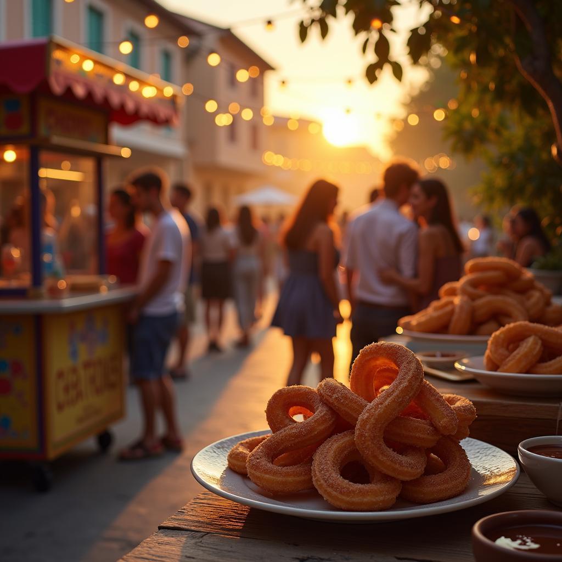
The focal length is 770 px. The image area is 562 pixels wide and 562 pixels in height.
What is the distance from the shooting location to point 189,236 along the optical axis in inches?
385

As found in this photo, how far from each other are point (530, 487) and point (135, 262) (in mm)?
5841

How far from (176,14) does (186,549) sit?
22410 millimetres

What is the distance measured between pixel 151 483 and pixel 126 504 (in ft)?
1.39

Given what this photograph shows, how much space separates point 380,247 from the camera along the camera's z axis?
17.3 feet

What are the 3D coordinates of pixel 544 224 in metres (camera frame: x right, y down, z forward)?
(2.52, -0.54, 7.35)

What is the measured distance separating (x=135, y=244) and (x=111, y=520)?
3.00 metres

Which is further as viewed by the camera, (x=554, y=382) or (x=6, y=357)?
(x=6, y=357)

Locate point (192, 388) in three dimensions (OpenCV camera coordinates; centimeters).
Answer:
(-97, 118, 848)

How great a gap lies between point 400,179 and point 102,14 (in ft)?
51.9

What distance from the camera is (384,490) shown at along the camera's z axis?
1.37 meters

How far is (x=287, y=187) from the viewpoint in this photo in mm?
52250

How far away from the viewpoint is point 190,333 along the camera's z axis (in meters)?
12.6

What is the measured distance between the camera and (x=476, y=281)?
305 centimetres

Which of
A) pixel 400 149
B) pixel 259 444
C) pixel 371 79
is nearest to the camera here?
pixel 259 444

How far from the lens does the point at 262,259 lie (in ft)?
48.3

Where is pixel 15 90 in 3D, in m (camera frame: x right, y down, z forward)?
(-1.68, -1.20, 4.87)

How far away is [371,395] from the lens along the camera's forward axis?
1604mm

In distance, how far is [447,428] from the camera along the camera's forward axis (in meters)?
1.47

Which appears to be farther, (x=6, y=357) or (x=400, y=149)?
(x=400, y=149)

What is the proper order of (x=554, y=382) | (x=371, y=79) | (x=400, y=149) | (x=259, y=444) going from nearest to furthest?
(x=259, y=444), (x=554, y=382), (x=371, y=79), (x=400, y=149)

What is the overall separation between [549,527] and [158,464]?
496 centimetres
